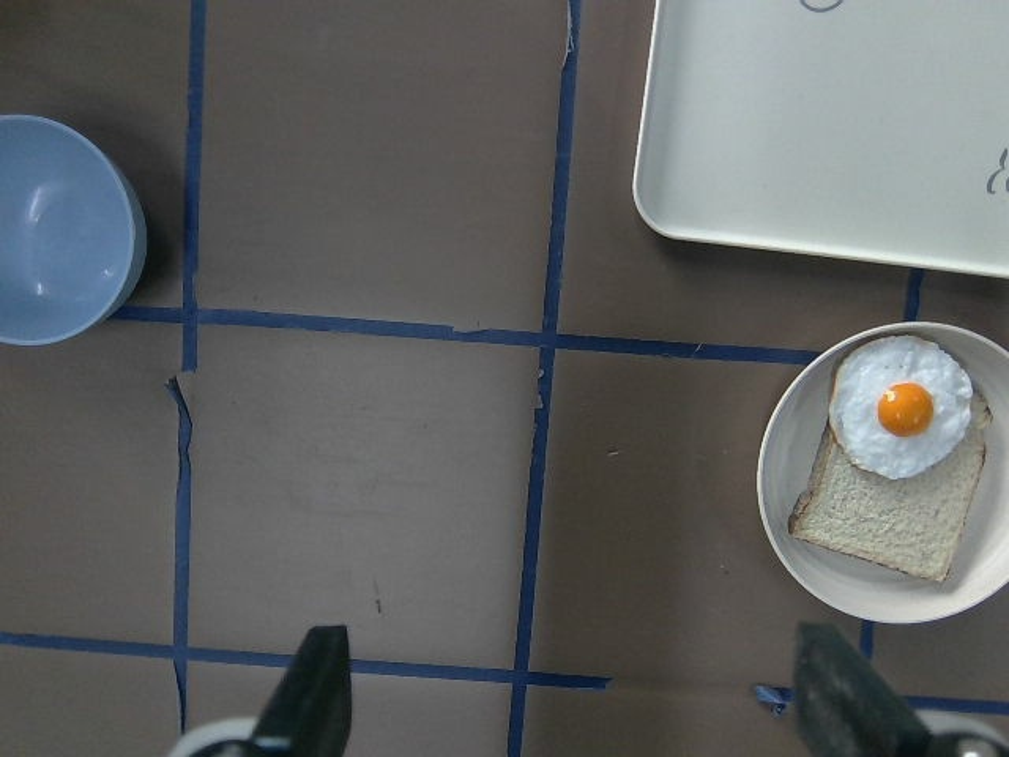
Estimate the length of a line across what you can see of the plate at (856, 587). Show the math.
Actual size ≈ 19.4 cm
Edges: (882, 327), (882, 622)
Size in pixels = 622 - 327 = 295 px
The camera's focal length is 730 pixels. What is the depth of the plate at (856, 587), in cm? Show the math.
Distance = focal length * actual size / size in pixels = 730 * 19.4 / 295 = 48.0 cm
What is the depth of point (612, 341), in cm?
48.9
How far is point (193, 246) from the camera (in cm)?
48.3
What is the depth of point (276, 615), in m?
0.511
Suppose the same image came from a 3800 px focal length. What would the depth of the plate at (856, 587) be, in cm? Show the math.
Distance = focal length * actual size / size in pixels = 3800 * 19.4 / 295 = 249.9 cm
